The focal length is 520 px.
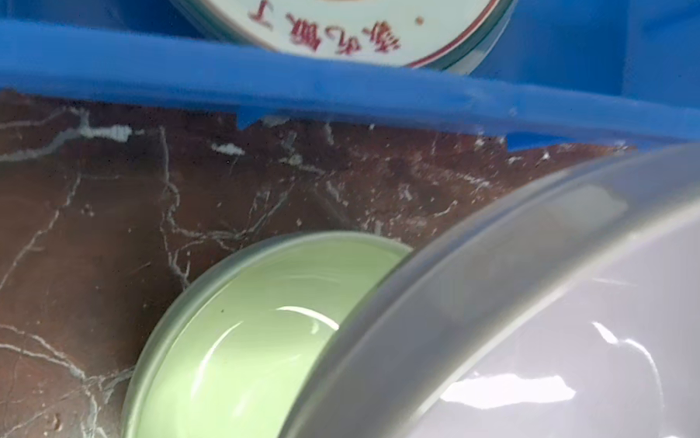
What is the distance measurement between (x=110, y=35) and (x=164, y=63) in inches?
0.57

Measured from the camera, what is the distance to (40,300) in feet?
0.664

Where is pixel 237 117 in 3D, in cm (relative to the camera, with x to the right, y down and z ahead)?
(-5.3, -4.3, 23.9)

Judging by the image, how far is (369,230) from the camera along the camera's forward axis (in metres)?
0.279

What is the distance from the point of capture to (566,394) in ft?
0.449

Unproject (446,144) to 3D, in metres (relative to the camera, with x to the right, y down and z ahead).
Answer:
(0.049, -0.036, 0.299)

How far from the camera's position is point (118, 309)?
0.713 feet

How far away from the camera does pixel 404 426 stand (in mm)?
65

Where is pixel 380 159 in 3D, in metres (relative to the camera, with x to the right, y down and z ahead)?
(0.013, -0.027, 0.280)

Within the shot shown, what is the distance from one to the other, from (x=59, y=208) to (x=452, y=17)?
188 mm

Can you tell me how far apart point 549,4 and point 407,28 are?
0.119m

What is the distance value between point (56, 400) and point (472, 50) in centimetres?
24.5

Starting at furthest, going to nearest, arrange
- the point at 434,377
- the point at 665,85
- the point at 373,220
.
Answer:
the point at 665,85 → the point at 373,220 → the point at 434,377

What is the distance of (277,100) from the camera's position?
0.503 feet

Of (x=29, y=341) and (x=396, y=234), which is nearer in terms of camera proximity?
(x=29, y=341)

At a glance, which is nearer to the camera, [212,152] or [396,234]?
[212,152]

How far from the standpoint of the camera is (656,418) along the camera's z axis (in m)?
0.139

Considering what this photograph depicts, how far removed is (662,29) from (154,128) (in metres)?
0.285

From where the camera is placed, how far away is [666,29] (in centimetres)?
33.3

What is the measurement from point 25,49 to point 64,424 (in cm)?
15.8

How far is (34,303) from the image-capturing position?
201 millimetres

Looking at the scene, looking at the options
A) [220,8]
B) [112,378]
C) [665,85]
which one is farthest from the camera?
[665,85]
